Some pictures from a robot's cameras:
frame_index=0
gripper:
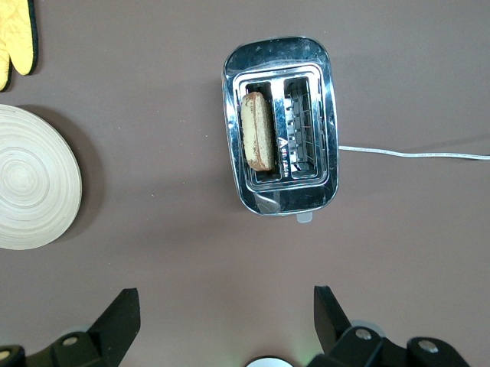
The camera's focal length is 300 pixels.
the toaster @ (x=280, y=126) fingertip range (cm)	29.4
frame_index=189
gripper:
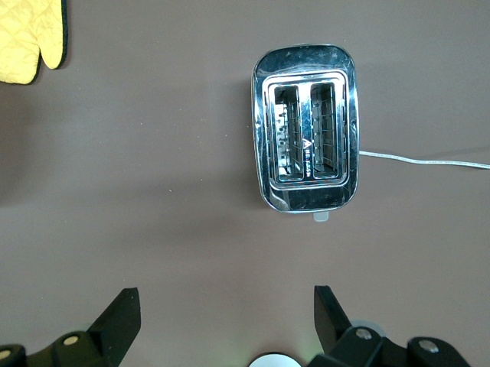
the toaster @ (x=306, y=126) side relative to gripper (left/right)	right
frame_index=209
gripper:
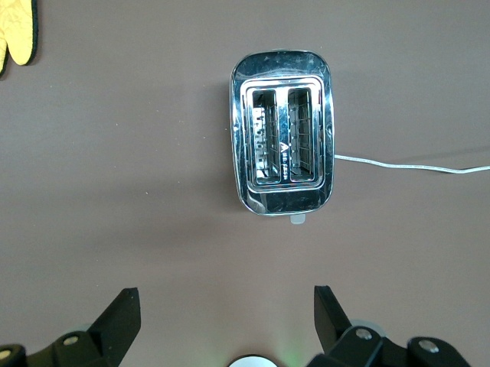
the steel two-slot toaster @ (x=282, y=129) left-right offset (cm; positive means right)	6.6
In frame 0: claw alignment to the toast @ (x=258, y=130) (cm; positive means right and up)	[2.9, 10.4]
